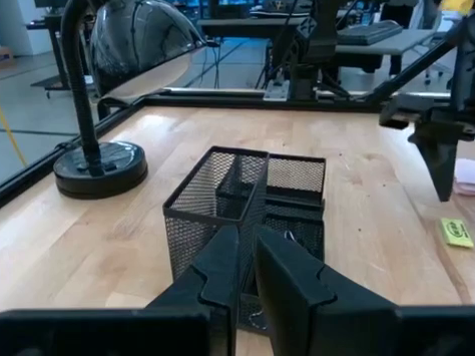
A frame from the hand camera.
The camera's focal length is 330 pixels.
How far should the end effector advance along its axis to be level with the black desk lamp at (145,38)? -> 240 millimeters
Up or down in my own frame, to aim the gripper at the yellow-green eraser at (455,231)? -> down
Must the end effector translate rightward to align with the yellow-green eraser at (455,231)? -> yes
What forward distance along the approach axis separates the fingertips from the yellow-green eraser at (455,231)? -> 194 millimeters
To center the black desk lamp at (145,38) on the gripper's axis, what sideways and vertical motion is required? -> left 74 millimeters / up 76 millimeters
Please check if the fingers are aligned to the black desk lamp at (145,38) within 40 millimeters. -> no
